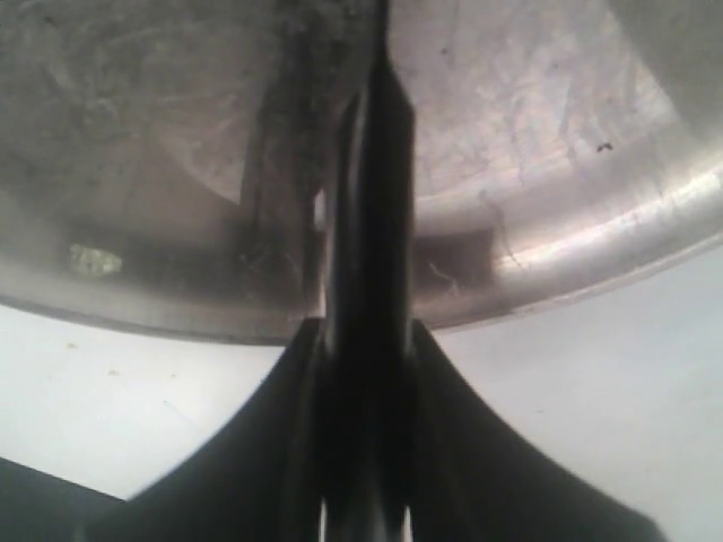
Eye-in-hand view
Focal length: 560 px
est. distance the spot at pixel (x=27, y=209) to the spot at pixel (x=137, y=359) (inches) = 2
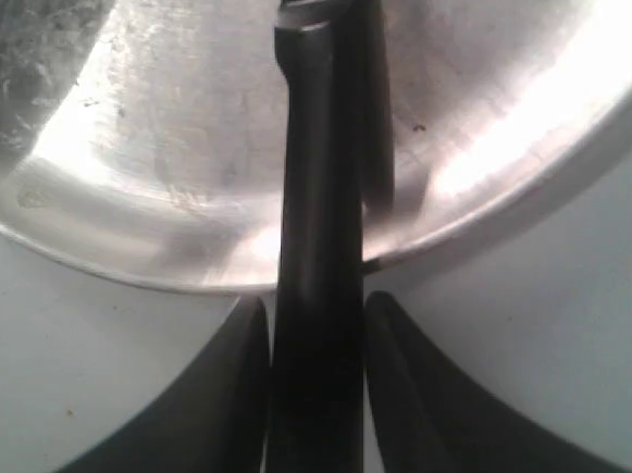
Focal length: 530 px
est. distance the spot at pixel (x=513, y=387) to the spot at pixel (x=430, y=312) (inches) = 1
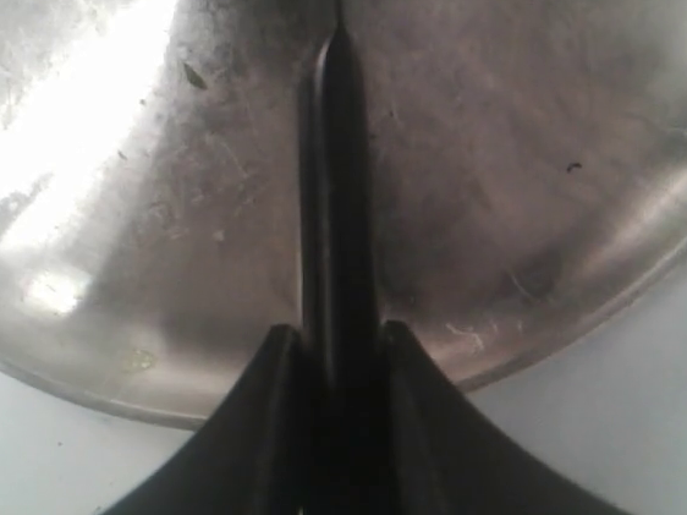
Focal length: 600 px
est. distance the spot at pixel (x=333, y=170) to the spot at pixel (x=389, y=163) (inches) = 1
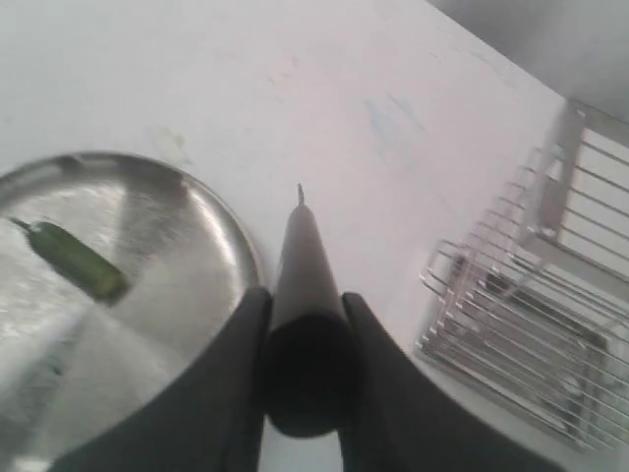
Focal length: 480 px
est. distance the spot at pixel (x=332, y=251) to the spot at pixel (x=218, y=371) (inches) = 14
